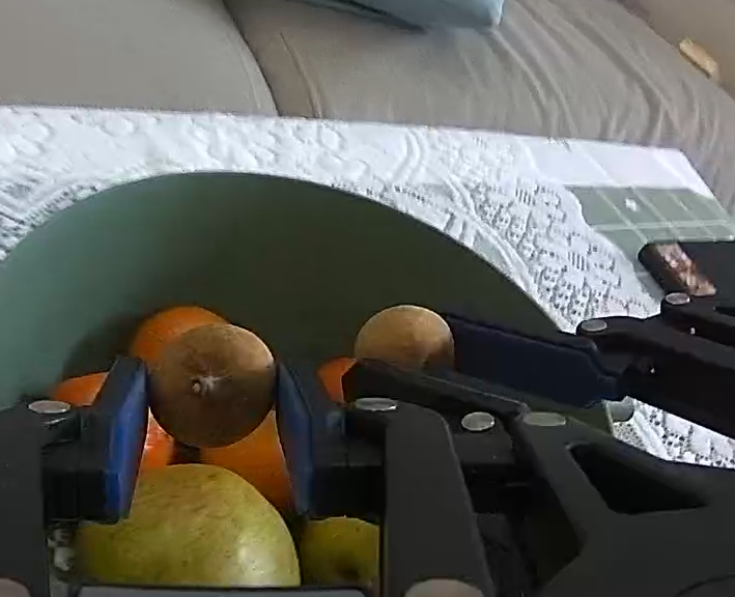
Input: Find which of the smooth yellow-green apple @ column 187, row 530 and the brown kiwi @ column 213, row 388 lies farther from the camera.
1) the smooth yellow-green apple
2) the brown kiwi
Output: 1
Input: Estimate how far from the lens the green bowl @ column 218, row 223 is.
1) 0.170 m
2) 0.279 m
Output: 2
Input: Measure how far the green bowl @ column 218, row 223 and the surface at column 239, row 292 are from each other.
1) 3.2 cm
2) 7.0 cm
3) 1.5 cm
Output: 1
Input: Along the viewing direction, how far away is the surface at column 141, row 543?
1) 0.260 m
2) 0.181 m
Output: 2
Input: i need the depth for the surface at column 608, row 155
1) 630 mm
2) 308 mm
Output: 1
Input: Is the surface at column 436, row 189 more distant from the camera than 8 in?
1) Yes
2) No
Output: 1
